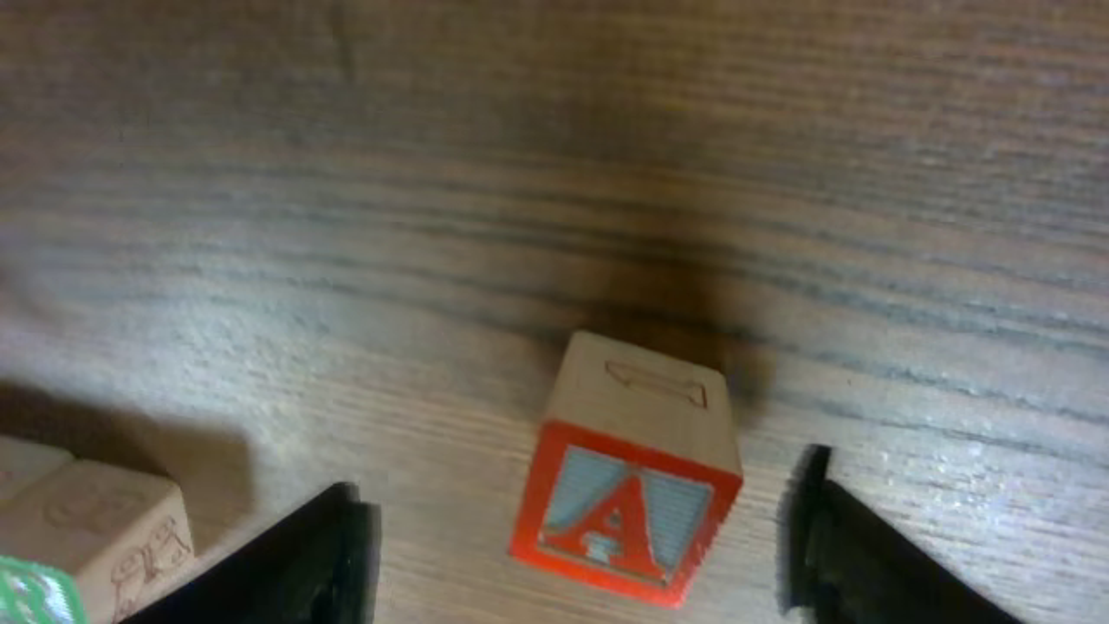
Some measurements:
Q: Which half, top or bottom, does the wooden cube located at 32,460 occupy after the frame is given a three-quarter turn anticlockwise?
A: Top.
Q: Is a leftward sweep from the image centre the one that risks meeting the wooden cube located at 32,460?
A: Yes.
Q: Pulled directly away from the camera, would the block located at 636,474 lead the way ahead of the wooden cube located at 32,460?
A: No.
